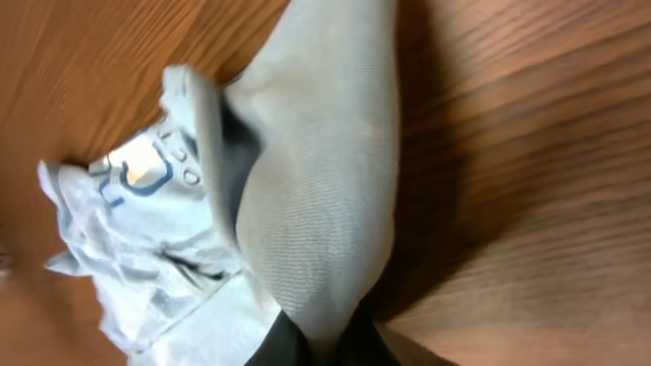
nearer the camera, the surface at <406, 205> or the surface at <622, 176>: The surface at <622, 176>.
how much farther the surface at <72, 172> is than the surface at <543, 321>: 0.13 m.
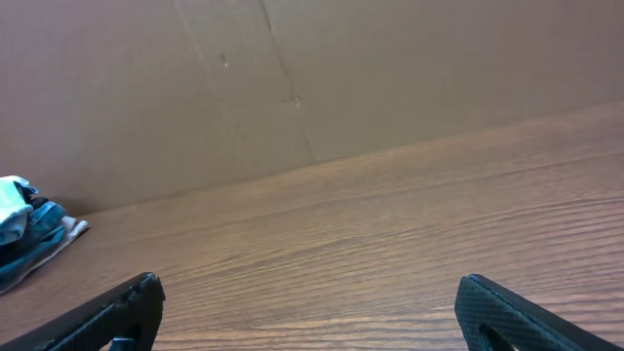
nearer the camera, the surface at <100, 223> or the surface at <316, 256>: The surface at <316, 256>.
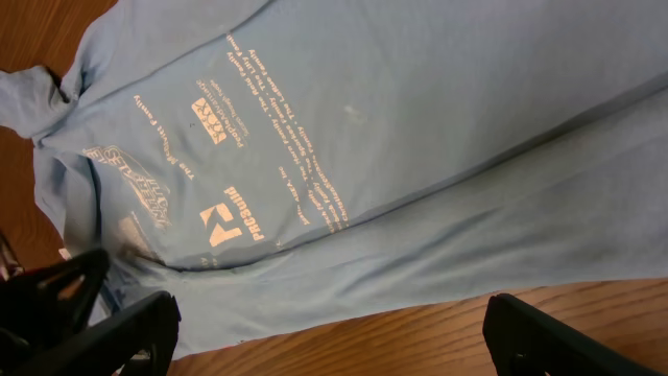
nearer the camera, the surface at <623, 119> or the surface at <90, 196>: The surface at <623, 119>.
